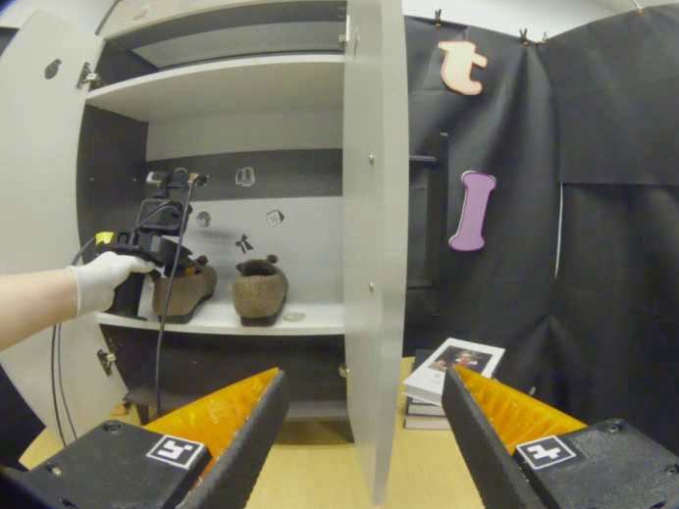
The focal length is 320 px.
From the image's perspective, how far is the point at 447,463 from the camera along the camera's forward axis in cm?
44.7

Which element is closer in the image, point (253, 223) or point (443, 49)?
point (253, 223)

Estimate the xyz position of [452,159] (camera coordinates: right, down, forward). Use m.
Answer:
(0.377, -0.365, 0.960)

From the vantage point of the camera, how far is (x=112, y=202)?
0.517m

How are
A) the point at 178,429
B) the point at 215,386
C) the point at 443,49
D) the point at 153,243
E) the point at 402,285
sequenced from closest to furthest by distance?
the point at 178,429 < the point at 402,285 < the point at 153,243 < the point at 215,386 < the point at 443,49

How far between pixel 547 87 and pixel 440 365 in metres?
1.177

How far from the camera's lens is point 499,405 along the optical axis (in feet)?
0.315

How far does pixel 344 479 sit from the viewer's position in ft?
1.412

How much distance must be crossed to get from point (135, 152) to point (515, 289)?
1308 mm

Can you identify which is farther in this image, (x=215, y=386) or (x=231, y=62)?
(x=215, y=386)

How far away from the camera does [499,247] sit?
1016mm

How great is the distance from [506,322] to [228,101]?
1228mm

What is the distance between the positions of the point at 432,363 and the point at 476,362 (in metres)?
0.114

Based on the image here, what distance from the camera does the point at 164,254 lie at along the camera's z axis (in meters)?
0.373

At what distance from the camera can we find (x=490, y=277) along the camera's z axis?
104.3cm

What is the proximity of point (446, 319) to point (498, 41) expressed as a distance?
1.269 metres

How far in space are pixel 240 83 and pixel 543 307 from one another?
4.226ft

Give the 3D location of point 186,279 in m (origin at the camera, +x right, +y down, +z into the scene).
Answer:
(-0.256, 0.047, 0.479)

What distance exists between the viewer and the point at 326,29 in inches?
18.83

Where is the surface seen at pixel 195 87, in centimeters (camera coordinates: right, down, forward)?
(-26.0, -33.0, 43.6)

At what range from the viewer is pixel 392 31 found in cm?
14.9

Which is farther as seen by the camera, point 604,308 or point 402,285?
point 604,308

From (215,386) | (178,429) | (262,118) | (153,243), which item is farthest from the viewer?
(262,118)
